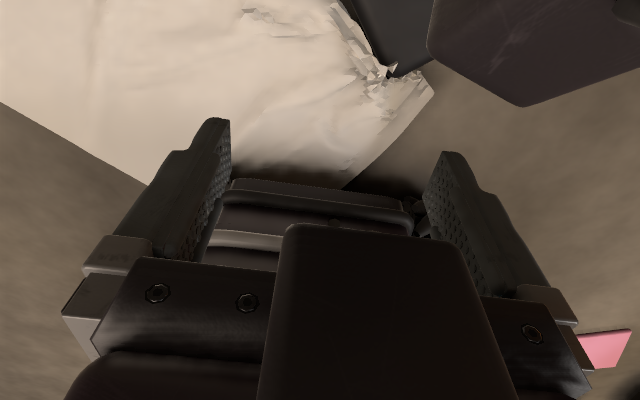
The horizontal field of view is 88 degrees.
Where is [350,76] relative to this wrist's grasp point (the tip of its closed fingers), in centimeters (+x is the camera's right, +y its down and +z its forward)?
(2.9, -12.6, 23.3)

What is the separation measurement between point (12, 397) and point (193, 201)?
1610 mm

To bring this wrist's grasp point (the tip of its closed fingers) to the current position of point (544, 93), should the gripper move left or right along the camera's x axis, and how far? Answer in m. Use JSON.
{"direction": "right", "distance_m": 0.029}

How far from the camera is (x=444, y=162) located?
0.14 metres

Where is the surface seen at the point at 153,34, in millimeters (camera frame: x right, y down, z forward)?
(-191, -189, 382)

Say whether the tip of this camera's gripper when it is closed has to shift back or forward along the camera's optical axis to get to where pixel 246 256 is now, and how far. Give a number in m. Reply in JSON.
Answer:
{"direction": "forward", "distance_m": 0.199}

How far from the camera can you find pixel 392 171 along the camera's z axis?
0.49 meters

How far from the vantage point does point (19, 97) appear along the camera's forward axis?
43.8 cm

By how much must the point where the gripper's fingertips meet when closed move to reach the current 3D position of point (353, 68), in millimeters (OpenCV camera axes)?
(33, -135, 232)

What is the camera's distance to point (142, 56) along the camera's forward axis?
0.40 m

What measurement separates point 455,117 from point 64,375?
1.28 m

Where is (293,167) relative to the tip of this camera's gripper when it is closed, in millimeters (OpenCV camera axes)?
(-46, -30, 338)

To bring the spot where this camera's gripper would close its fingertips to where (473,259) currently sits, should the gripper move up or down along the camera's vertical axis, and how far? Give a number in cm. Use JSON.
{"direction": "down", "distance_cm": 3.9}

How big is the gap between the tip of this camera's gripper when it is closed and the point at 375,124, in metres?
0.31

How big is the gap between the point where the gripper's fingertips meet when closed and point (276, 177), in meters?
0.36

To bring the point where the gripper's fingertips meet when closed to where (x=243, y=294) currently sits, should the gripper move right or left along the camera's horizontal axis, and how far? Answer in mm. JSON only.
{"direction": "left", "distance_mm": 22}

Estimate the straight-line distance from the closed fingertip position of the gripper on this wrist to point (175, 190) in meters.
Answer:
0.07

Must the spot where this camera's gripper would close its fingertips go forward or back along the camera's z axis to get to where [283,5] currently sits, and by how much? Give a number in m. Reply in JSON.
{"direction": "forward", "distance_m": 0.187}

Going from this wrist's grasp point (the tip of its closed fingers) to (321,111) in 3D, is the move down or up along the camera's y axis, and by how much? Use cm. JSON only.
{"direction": "up", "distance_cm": 9.7}

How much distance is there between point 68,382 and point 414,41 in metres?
1.35
